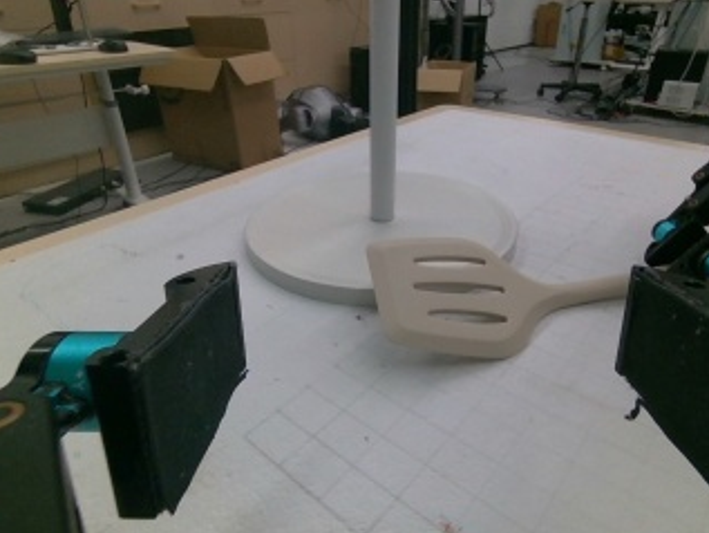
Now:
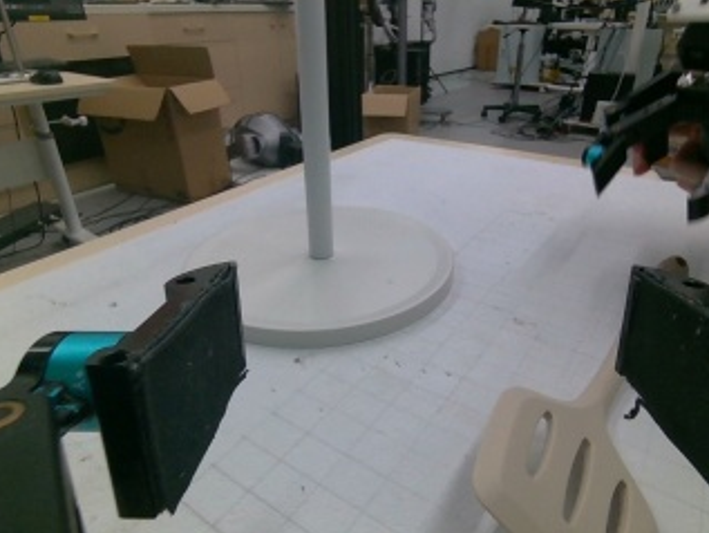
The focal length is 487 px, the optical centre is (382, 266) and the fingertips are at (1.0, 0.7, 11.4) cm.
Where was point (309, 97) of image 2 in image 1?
[380, 67]
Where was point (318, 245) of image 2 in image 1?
[379, 208]
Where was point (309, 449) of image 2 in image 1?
[372, 402]
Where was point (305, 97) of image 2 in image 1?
[375, 67]
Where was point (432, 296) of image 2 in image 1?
[496, 263]
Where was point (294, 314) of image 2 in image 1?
[355, 273]
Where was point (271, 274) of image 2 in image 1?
[332, 234]
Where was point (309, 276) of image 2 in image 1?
[369, 238]
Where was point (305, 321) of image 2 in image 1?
[366, 280]
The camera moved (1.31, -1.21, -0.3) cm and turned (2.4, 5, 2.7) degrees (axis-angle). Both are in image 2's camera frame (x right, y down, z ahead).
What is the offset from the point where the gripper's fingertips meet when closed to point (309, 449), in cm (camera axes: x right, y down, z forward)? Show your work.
Match in image 1: (372, 402)
Lens distortion: small
Without the rotation = (372, 402) rotated by (-2.4, -5, -2.7) degrees = (336, 426)
Parallax in x = 336 - 309 = 27 px
Pixels from centre = 336 - 382 = -46 px
Depth = (focal length · move right - pixels from centre · move ahead) / parallax = (487 · 1.31 - (-46) · (-0.3)) / 27 = (637.97 - 13.8) / 27 = 624.17 / 27 = 23.1 cm
Right of the camera = (x - centre x) · depth / focal length = (309 - 382) · 23.1 / 487 = -3.5 cm
Down from the camera = (y - centre y) · depth / focal length = (449 - 266) · 23.1 / 487 = 8.7 cm
From the fingertips = (right, down, depth) - fingertips = (-3.5, 8.7, 23.1) - (1.0, 0.7, 11.4) = (-4.5, 8.0, 11.7) cm
Between the fingers? no
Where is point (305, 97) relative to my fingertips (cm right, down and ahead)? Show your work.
Match in image 1: (375, 67)
Lens distortion: small
Without the rotation = (375, 67) rotated by (-2.4, -5, -2.7) degrees = (324, 91)
Parallax in x = 324 - 305 = 19 px
Pixels from centre = 324 - 382 = -58 px
Depth = (focal length · move right - pixels from centre · move ahead) / parallax = (487 · 1.31 - (-58) · (-0.3)) / 19 = (637.97 - 17.4) / 19 = 620.57 / 19 = 32.7 cm
Right of the camera = (x - centre x) · depth / focal length = (305 - 382) · 32.7 / 487 = -5.2 cm
Down from the camera = (y - centre y) · depth / focal length = (97 - 266) · 32.7 / 487 = -11.3 cm
From the fingertips = (right, down, depth) - fingertips = (-5.2, -11.3, 32.7) - (1.0, 0.7, 11.4) = (-6.2, -12.0, 21.3) cm
Between the fingers? no
